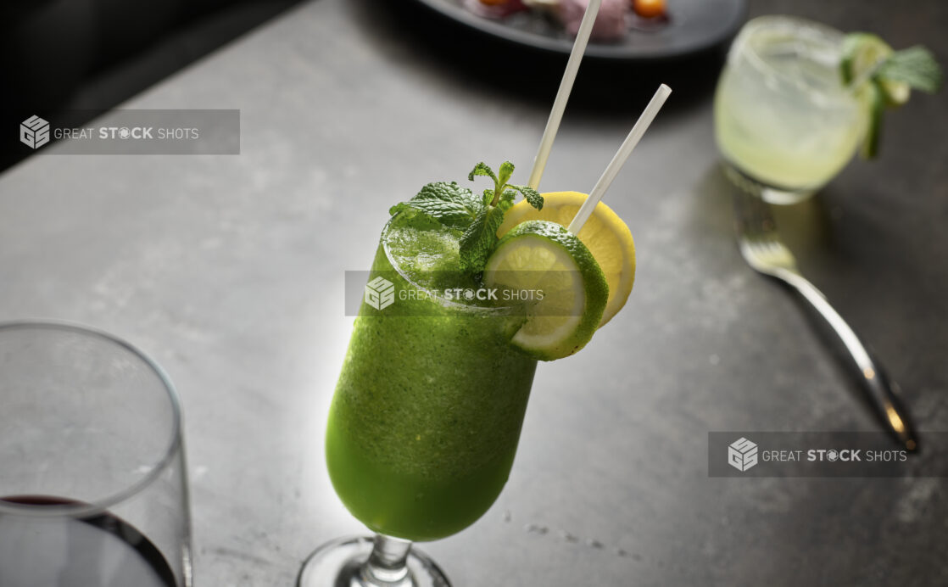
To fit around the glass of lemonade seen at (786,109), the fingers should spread 8.6 cm.
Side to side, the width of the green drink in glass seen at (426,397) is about 6.8 cm.
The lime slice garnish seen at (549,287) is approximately 4.7 cm in width.
